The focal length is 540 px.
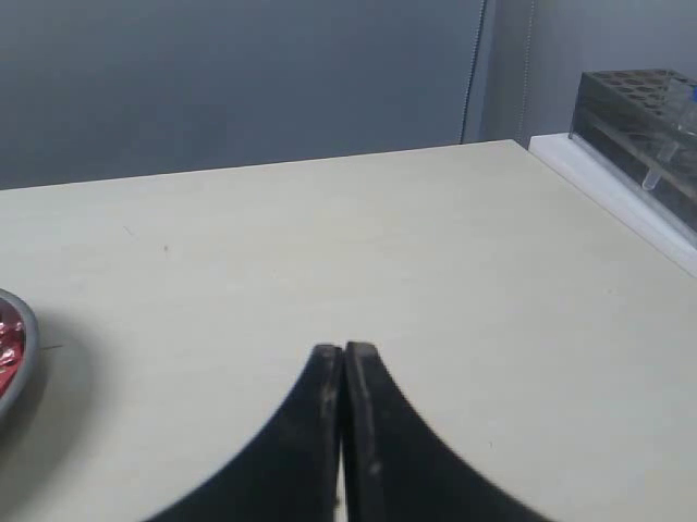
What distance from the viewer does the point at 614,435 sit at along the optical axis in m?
0.327

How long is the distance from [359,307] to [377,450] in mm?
359

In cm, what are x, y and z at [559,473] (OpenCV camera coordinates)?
(12.0, 13.3, 30.6)

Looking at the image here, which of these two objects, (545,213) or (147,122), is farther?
(147,122)

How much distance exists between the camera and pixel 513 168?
2.122 ft

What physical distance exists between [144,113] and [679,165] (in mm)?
737

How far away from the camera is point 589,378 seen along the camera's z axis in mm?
365

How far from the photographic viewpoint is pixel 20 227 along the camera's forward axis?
55.3 centimetres

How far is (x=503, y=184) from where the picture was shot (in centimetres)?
61.2

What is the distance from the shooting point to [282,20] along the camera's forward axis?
0.848 meters

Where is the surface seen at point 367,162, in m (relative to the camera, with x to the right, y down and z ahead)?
(0.025, -0.095, 0.670)

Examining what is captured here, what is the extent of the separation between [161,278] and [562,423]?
1.100 ft

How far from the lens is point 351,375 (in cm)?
9.8

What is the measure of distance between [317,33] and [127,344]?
63.5cm

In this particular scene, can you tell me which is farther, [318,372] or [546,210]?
[546,210]

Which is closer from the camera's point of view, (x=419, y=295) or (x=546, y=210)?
(x=419, y=295)

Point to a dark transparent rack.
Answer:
[642, 108]

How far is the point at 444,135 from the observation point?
1.042 m
